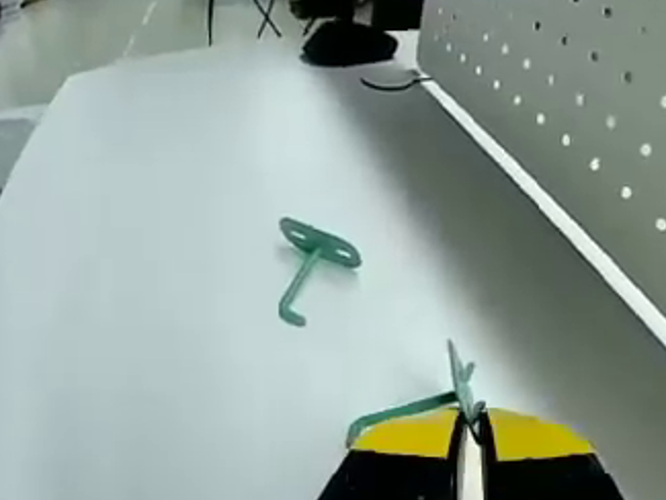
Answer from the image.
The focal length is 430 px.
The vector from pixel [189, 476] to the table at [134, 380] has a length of 5.0 cm.
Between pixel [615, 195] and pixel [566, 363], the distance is 9.0 cm.
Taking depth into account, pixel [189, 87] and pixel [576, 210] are 34.6 cm apart.
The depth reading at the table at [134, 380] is 17.0 cm.
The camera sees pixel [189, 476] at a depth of 14.2 cm.
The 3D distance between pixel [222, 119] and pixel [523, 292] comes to 25.6 cm.
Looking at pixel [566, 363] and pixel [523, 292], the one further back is pixel [523, 292].
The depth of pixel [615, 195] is 18.2 cm.
